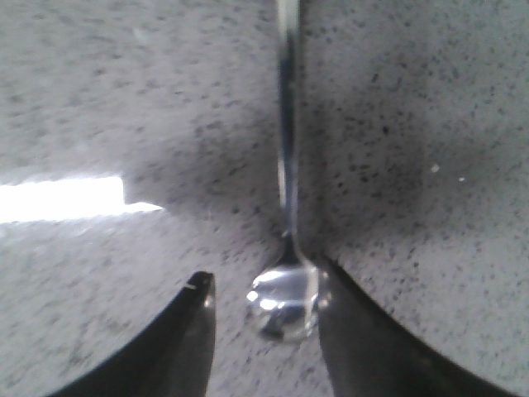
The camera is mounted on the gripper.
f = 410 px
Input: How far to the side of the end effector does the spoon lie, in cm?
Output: right by 0.5 cm
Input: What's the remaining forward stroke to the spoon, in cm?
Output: 5.0 cm
